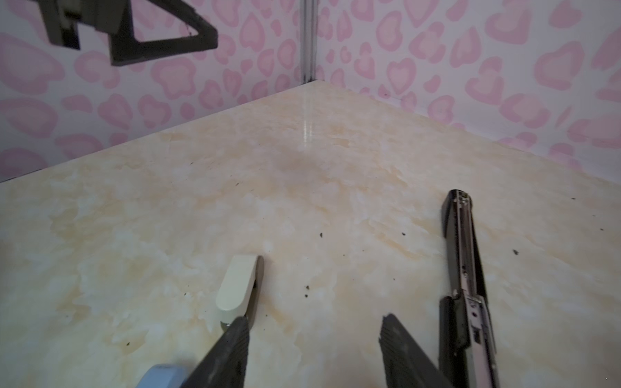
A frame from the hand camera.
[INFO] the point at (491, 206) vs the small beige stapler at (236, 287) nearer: The small beige stapler at (236, 287).
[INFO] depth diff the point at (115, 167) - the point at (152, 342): 16.9 cm.
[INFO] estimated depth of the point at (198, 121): 47.7 cm.
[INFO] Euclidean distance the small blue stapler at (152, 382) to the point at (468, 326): 22.7 cm.
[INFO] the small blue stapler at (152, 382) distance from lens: 15.0 cm.
